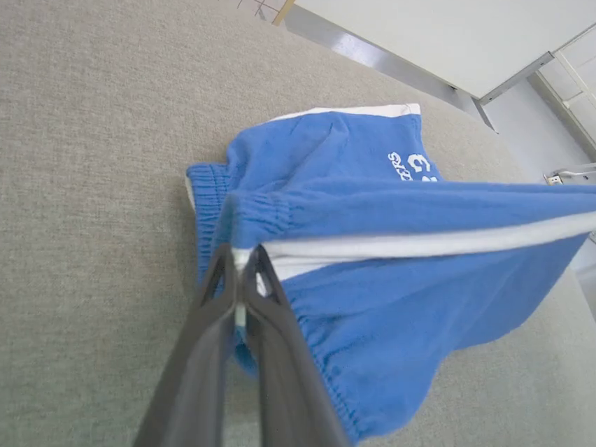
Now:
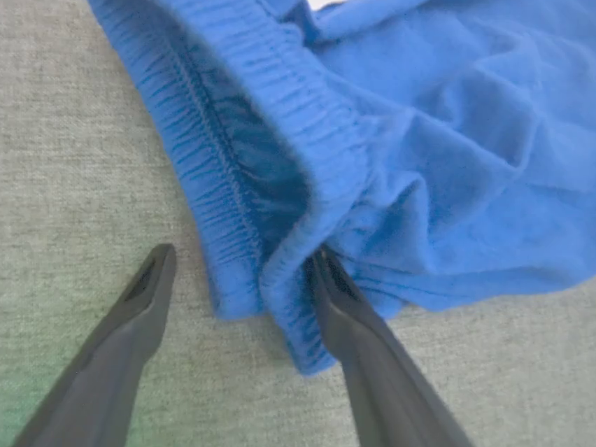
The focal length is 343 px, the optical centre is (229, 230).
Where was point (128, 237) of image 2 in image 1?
[139, 273]
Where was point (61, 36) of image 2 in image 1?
[100, 148]
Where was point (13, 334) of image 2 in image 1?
[66, 330]
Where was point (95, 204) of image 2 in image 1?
[120, 252]
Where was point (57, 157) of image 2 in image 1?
[97, 221]
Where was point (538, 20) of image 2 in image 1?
[365, 165]
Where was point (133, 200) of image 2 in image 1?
[143, 251]
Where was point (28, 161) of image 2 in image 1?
[79, 222]
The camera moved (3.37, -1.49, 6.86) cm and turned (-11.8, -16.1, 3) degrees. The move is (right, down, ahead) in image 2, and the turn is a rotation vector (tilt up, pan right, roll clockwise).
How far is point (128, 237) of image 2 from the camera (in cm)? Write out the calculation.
Match in image 1: (139, 273)
Lens distortion: small
Without the rotation = (139, 273) rotated by (11.8, 16.1, -3) degrees = (238, 203)
Parallax in x = 238 − 128 = 110 px
Pixels from centre = 238 − 229 = 9 px
Depth = (focal length × move right − pixels from centre × move ahead) / parallax = (343 × 3.37 − 9 × 6.86) / 110 = (1155.91 − 61.74) / 110 = 1094.17 / 110 = 9.9 cm
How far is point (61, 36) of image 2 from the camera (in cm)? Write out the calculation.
Match in image 1: (100, 148)
Lens distortion: small
Without the rotation = (100, 148) rotated by (11.8, 16.1, -3) degrees = (191, 81)
Parallax in x = 191 − 61 = 130 px
Pixels from centre = 191 − 229 = -38 px
Depth = (focal length × move right − pixels from centre × move ahead) / parallax = (343 × 3.37 − (-38) × 6.86) / 130 = (1155.91 − (-260.68)) / 130 = 1416.59 / 130 = 10.9 cm
